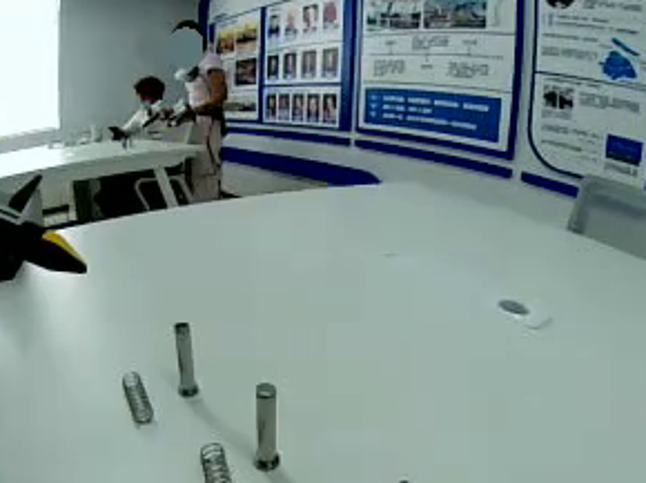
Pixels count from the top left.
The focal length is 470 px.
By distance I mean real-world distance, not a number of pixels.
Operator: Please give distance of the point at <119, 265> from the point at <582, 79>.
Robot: About 84 inches
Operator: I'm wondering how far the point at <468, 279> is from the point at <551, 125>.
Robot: About 72 inches
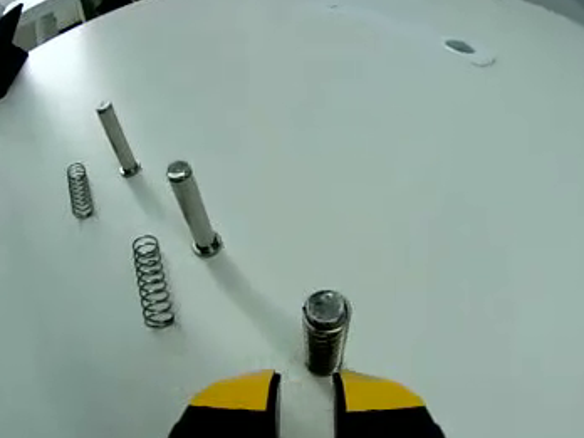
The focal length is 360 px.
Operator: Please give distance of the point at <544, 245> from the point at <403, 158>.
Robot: About 4 inches
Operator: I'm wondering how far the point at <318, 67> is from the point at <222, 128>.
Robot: About 5 inches
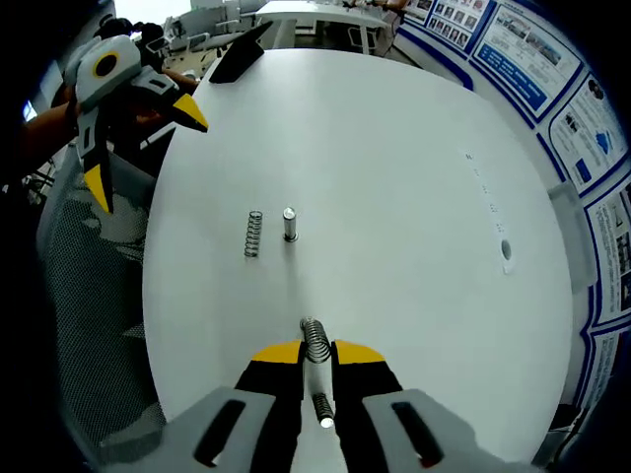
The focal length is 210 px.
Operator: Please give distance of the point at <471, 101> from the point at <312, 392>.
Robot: About 38 inches
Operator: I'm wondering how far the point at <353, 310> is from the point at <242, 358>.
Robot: About 5 inches
